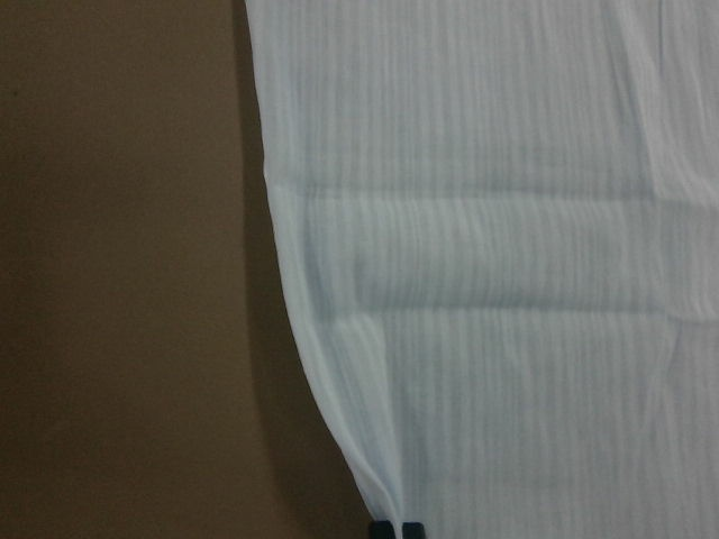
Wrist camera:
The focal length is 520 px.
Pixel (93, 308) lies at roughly 17.2 centimetres from the camera.
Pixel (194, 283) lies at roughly 17.8 centimetres from the camera.
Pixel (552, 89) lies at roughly 21.1 centimetres from the camera.
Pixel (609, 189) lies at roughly 20.6 centimetres from the camera.
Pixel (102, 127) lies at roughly 18.2 centimetres from the camera.
